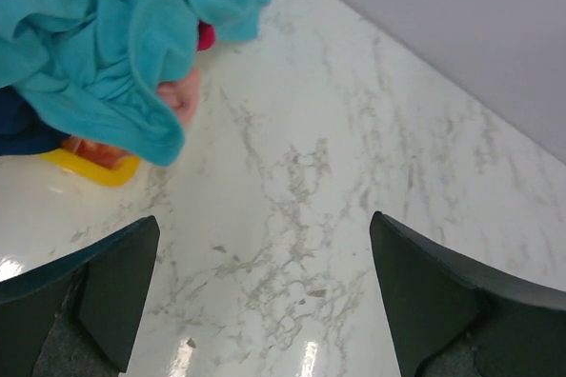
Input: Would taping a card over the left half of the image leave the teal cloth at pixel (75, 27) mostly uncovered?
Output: no
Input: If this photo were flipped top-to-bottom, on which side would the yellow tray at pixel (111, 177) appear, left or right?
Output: left
